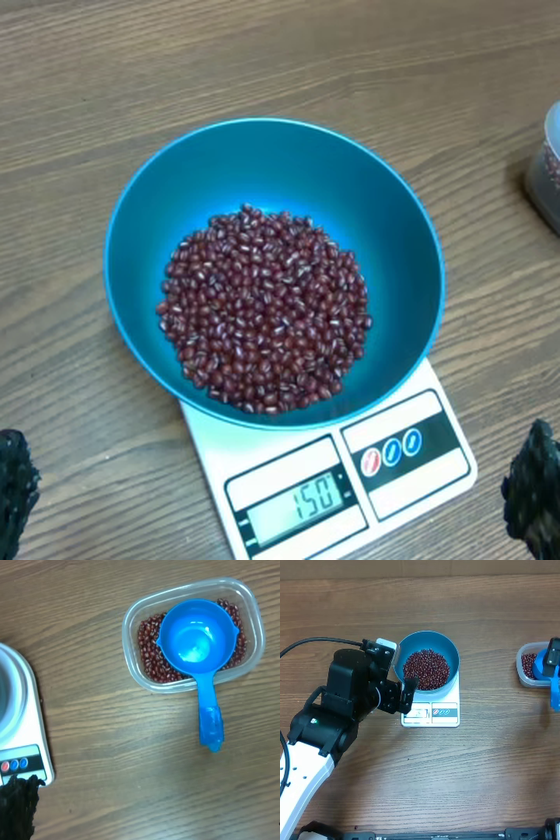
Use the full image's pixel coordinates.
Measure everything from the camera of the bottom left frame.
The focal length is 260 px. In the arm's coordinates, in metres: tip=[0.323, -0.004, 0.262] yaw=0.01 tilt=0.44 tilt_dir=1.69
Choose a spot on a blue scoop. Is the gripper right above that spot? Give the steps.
Blue scoop: at (199, 635)
Going straight down, the gripper lands at: (174, 727)
Error right in the picture ≈ 0.031 m
Error up in the picture ≈ 0.123 m
Picture right, in the arm's axes = (cos(yaw), sin(yaw)) = (cos(0.01), sin(0.01)) = (1.000, 0.010)
Picture up, in the arm's axes = (-sin(yaw), cos(yaw)) = (-0.010, 1.000)
Move = error right × picture right + error up × picture up = 0.031 × (1.000, 0.010) + 0.123 × (-0.010, 1.000) = (0.030, 0.123) m
Goal = tip + move = (0.323, -0.004) + (0.030, 0.123) = (0.353, 0.119) m
Length of the move = √(0.030² + 0.123²) = 0.127 m
Lined up (within 0.02 m)? 0.127 ≥ 0.02, so no
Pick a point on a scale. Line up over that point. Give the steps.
Scale: at (17, 695)
Going straight down, the gripper lands at: (174, 727)
Error right in the picture ≈ -0.213 m
Error up in the picture ≈ 0.044 m
Picture right, in the arm's axes = (cos(yaw), sin(yaw)) = (cos(0.01), sin(0.01)) = (1.000, 0.010)
Picture up, in the arm's axes = (-sin(yaw), cos(yaw)) = (-0.010, 1.000)
Move = error right × picture right + error up × picture up = -0.213 × (1.000, 0.010) + 0.044 × (-0.010, 1.000) = (-0.213, 0.042) m
Goal = tip + move = (0.323, -0.004) + (-0.213, 0.042) = (0.110, 0.038) m
Length of the move = √((-0.213)² + 0.042²) = 0.217 m
Lined up already (within 0.02 m)? 0.217 ≥ 0.02, so no
